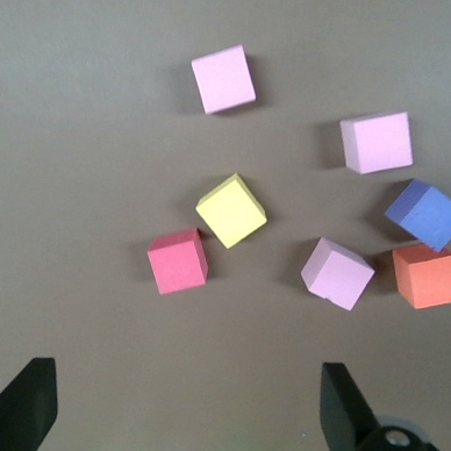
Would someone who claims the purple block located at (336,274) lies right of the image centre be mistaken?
no
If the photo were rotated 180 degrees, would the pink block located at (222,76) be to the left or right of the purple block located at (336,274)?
right
